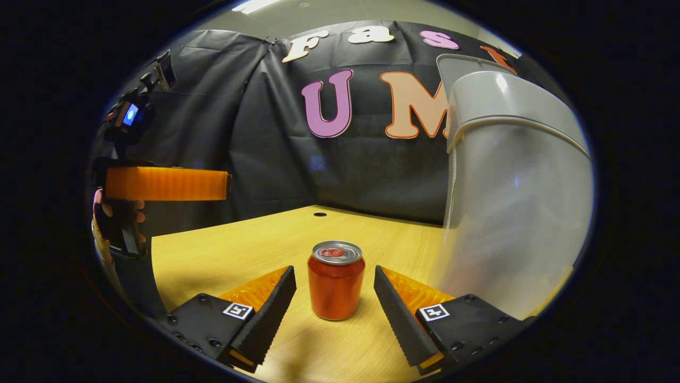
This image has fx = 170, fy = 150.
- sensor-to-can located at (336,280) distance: 14.7 cm.
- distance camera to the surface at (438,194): 54.5 cm.
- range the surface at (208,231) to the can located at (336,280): 49.8 cm.
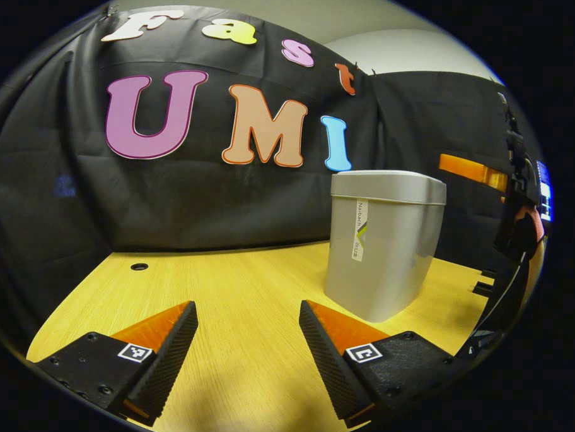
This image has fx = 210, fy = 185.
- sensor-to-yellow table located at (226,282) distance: 42.3 cm.
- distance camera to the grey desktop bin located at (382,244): 29.1 cm.
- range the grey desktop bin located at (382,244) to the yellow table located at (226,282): 34.1 cm.
